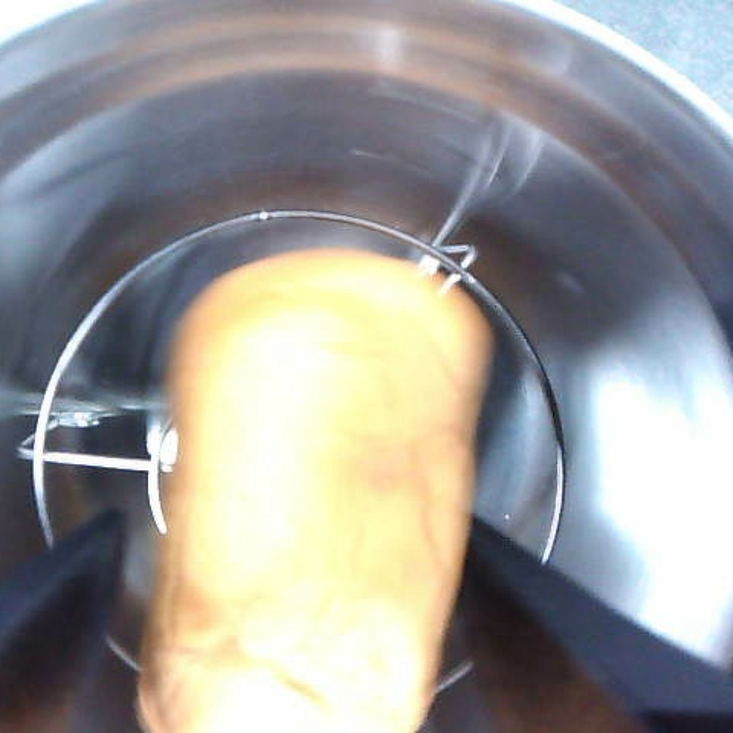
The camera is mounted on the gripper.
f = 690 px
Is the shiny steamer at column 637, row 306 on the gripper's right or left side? right
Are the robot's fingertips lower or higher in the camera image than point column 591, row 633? higher
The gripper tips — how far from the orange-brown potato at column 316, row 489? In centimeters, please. 3.5 cm
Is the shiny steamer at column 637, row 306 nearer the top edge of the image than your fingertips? yes
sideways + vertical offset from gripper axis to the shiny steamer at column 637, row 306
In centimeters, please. 6.5 cm to the right; 3.5 cm up
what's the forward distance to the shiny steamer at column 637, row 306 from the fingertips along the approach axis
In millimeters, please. 20 mm
